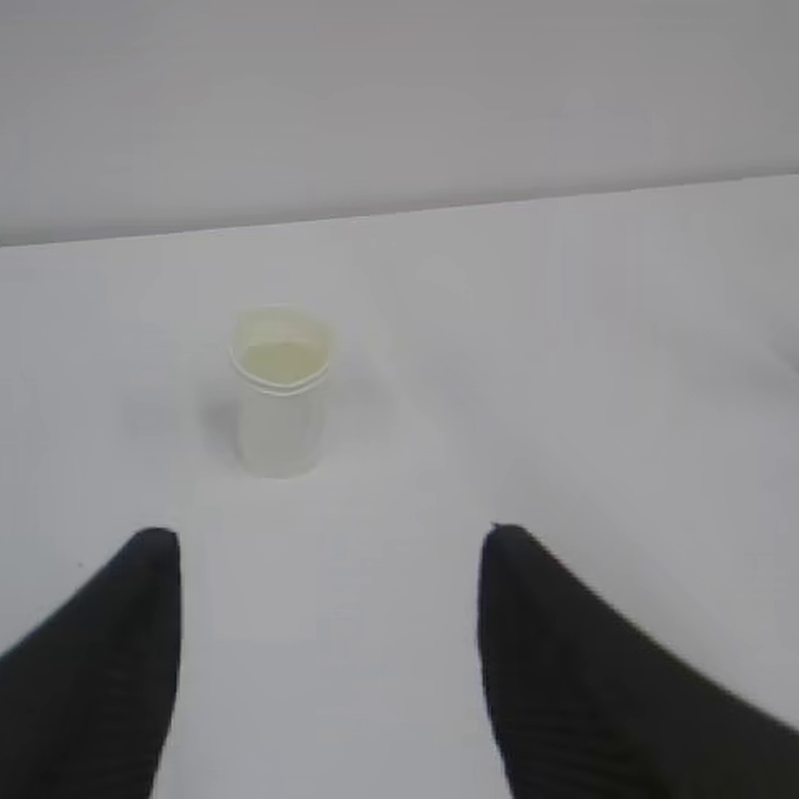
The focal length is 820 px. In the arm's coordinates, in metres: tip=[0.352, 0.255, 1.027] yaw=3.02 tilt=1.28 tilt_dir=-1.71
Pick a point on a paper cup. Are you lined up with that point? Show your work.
Paper cup: pixel (283, 390)
Where the gripper would land if lowered vertically: below the picture
Offset right in the picture ≈ -0.007 m
Offset up in the picture ≈ 0.282 m
Picture right, in the arm's axes = (cos(yaw), sin(yaw)) = (cos(3.02), sin(3.02)) = (-0.993, 0.121)
Picture up, in the arm's axes = (-sin(yaw), cos(yaw)) = (-0.121, -0.993)
Move = offset right × picture right + offset up × picture up = -0.007 × (-0.993, 0.121) + 0.282 × (-0.121, -0.993) = (-0.027, -0.281) m
Target = tip + move = (0.352, 0.255) + (-0.027, -0.281) = (0.325, -0.026) m
Length of the move = √((-0.027)² + (-0.281)²) = 0.282 m
Lined up (within 0.02 m)? 0.282 ≥ 0.02, so no
